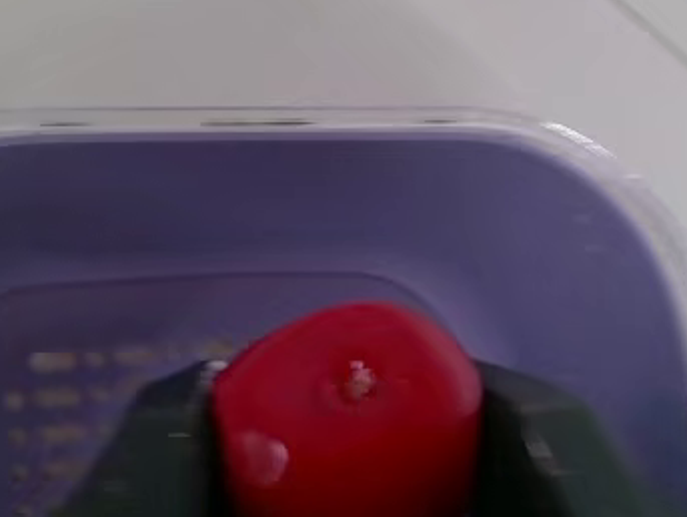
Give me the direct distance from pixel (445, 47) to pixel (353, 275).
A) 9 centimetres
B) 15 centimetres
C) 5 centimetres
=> A
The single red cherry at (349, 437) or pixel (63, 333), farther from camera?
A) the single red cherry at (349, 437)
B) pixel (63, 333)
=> B
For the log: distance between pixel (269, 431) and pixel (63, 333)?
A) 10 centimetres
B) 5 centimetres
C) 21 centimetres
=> A
